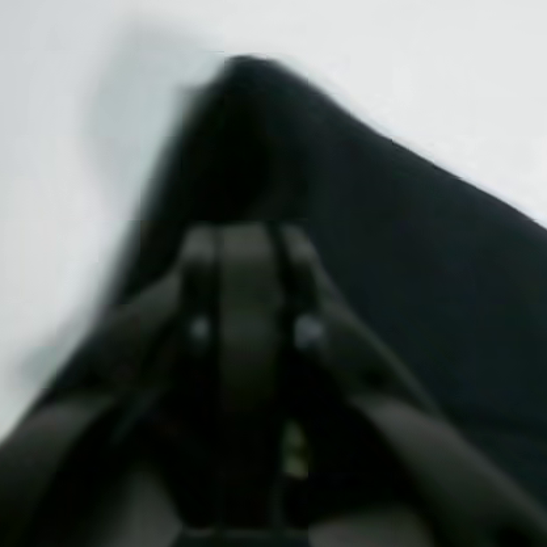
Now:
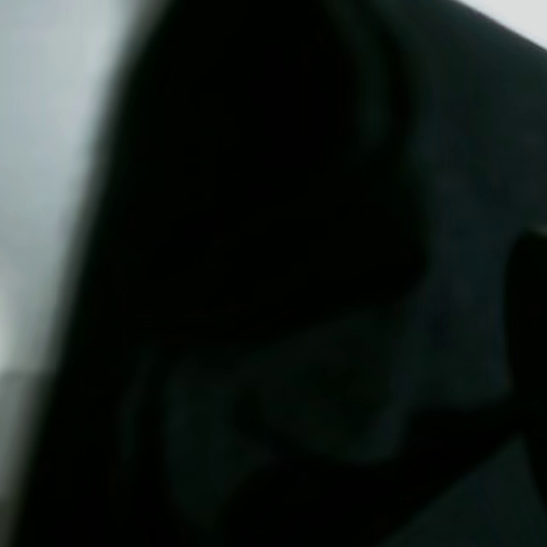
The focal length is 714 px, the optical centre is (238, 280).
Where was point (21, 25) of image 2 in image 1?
[124, 141]
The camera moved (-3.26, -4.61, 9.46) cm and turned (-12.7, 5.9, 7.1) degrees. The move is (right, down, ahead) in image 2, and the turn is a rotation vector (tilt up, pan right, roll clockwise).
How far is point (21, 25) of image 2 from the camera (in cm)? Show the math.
Same point in image 1: (124, 141)
Lens distortion: small
With the camera's turn undone = (124, 141) rotated by (12.7, -5.9, -7.1) degrees = (7, -17)
Parallax in y = -17 - 25 = -42 px
Pixels from centre = -17 - 280 = -297 px
Depth = (focal length × move down - pixels from centre × move ahead) / parallax = (714 × (-4.61) - (-297) × 9.46) / (-42) = (-3291.54 - (-2809.62)) / (-42) = -481.92 / (-42) = 11.5 cm
